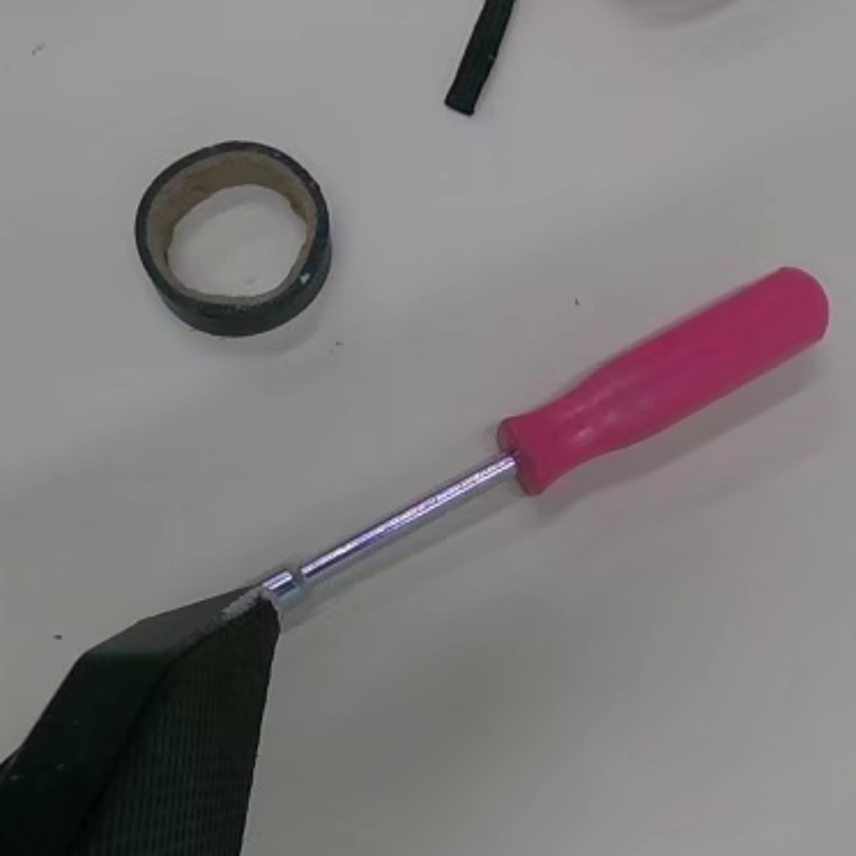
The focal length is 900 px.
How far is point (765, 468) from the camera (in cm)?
22.7
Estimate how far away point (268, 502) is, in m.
0.203
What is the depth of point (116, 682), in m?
0.069
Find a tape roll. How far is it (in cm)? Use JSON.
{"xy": [222, 166], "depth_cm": 20.5}
